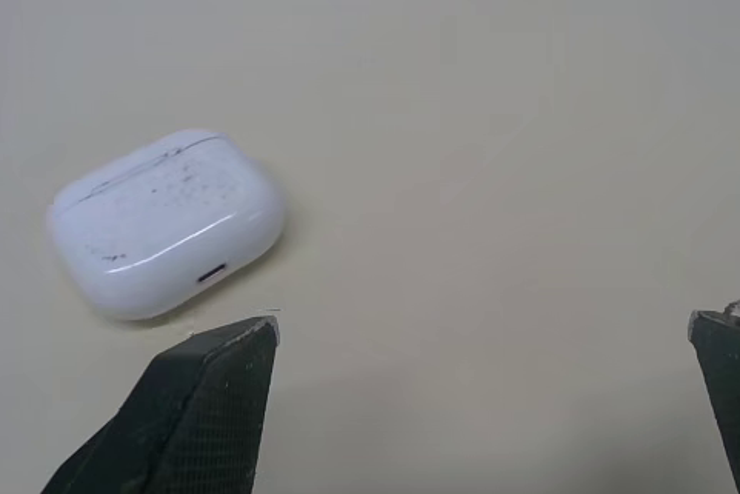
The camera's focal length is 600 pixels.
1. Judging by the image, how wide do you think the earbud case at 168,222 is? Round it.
2 in
